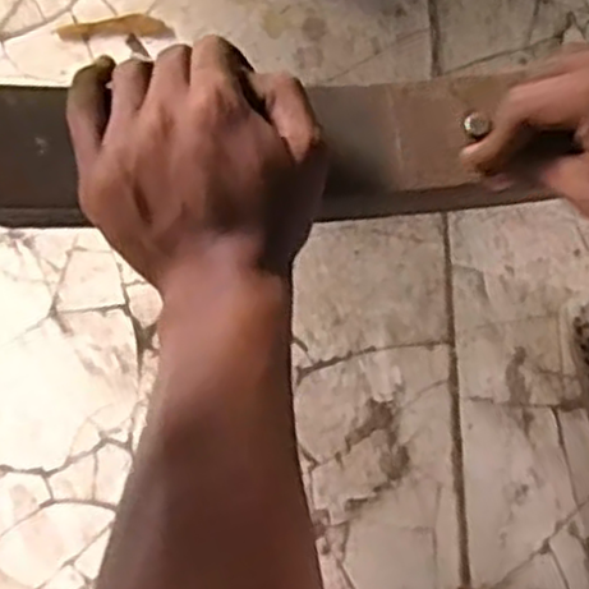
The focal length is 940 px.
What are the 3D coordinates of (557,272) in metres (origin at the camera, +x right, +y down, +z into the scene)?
(0.200, -0.016, 0.698)

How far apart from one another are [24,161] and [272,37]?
14.50 inches

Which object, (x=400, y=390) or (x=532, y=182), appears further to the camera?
(x=400, y=390)

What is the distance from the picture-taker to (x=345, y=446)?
2.234 feet

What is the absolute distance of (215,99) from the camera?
1.346ft

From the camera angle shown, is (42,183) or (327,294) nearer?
(42,183)

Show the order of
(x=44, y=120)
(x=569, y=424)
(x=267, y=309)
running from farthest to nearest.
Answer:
(x=569, y=424), (x=44, y=120), (x=267, y=309)

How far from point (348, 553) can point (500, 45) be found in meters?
0.411

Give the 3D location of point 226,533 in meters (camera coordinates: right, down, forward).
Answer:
(-0.021, 0.076, 0.312)

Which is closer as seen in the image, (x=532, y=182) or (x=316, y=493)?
(x=532, y=182)

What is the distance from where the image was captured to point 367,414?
685 mm

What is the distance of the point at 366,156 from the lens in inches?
18.40

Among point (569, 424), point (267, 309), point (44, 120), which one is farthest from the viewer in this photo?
point (569, 424)

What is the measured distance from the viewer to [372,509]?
667 millimetres

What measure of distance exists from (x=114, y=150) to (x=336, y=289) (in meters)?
0.319

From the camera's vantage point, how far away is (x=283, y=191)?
1.380 ft

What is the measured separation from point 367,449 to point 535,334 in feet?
0.495

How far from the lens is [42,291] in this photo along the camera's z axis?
721 millimetres

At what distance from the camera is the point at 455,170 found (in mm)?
468

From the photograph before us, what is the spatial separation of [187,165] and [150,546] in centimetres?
17.2

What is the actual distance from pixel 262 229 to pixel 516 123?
0.124 meters

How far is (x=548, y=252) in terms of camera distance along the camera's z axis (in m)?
0.703

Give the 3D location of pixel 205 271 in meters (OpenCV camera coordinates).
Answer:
(-0.039, -0.010, 0.416)
